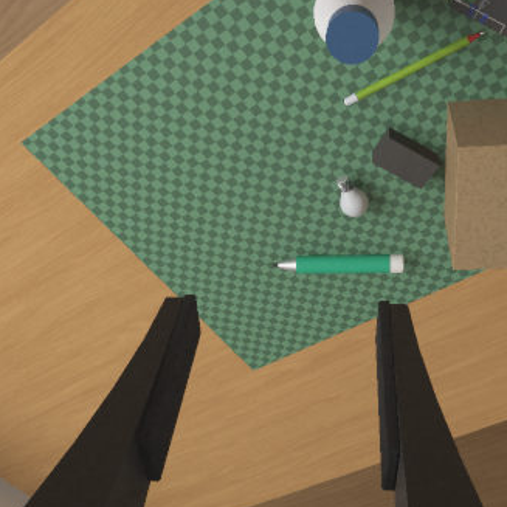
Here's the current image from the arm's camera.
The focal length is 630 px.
Is my hand nearer to the bulb or to the box near (x=501, y=182)?
The box.
Distance the end effector must still advance to come level with the block near (x=405, y=158) in centimetres? Spell it out.
Thirty-nine centimetres.
Closer to the jaws, the pen near (x=411, y=68) or is it the bottle?
The bottle.
Could you say whether point (x=324, y=0) or point (x=237, y=79) is closer to the end effector tips?
Point (x=324, y=0).
lateral delta fingertips to the block near (x=405, y=158)
(Unit: centimetres) Spell it out.
Six centimetres right.
